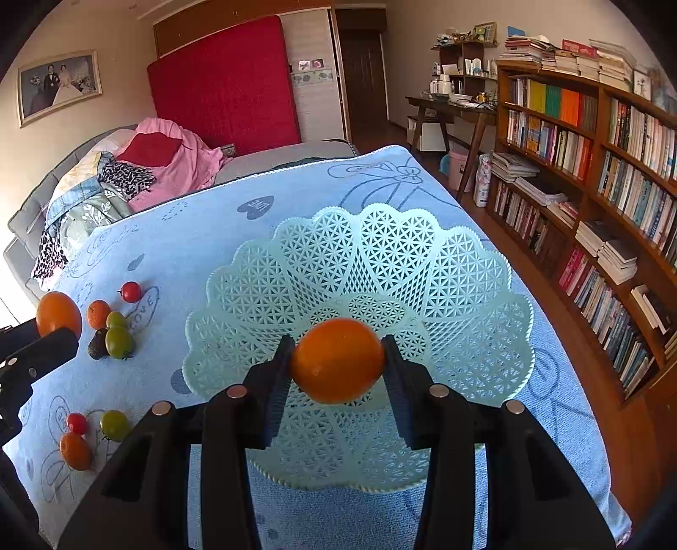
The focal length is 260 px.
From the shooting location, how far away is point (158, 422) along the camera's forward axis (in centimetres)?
5.7

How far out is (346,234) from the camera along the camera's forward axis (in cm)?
23.4

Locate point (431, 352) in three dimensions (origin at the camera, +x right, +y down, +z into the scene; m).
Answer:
(0.069, 0.054, 0.173)

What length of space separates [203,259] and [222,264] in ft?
0.129

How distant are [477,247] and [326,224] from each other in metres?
0.130

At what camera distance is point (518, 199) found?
4.324 feet

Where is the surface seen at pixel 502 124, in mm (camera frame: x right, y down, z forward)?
(1074, -988, 1202)

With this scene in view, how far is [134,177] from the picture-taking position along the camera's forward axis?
102.2 centimetres

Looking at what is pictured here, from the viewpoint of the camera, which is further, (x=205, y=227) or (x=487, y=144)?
(x=487, y=144)

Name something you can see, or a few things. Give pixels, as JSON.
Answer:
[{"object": "bookshelf", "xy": [614, 178]}, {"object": "orange", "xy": [75, 451]}, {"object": "red tomato", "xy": [76, 422]}]

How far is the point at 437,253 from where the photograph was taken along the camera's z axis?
0.669 feet

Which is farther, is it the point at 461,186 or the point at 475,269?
the point at 461,186

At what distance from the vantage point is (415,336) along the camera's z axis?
185 mm

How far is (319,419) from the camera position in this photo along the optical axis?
0.474 ft

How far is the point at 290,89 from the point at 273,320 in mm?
3107

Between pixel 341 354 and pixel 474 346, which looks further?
pixel 474 346

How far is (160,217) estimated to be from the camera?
43.4 cm

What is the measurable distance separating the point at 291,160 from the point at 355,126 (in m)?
3.363
